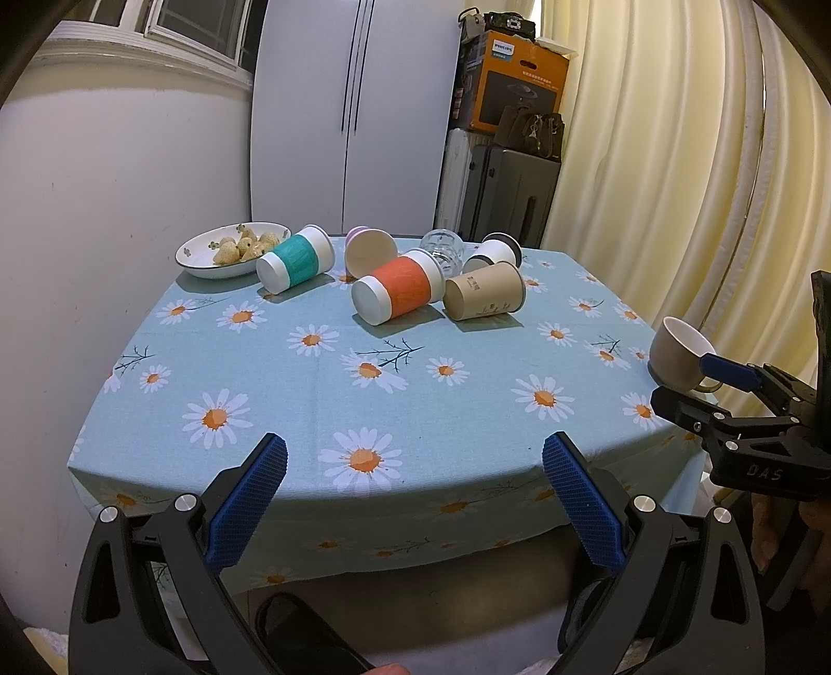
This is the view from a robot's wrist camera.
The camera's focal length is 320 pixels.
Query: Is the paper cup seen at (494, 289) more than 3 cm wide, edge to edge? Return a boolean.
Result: True
